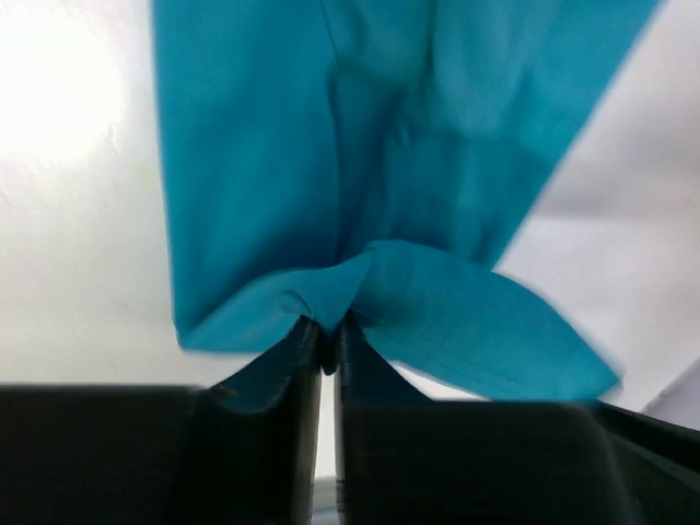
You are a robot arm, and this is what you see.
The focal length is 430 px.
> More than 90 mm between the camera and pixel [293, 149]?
Yes.
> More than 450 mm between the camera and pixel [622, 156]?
No.
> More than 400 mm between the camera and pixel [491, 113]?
No.
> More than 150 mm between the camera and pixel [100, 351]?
Yes.
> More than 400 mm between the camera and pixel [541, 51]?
No.
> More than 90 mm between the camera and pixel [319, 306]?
Yes.
